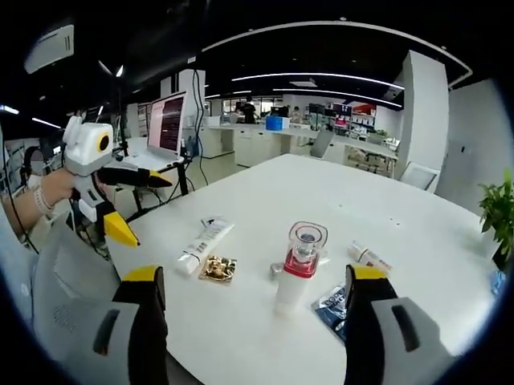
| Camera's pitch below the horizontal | 26 degrees |
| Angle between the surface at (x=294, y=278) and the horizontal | 86 degrees |
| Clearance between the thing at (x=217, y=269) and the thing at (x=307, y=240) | 97 mm |
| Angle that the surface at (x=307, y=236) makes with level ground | 13 degrees |
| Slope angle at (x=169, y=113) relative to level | 79 degrees |
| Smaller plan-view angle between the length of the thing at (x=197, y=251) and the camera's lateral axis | 71 degrees |
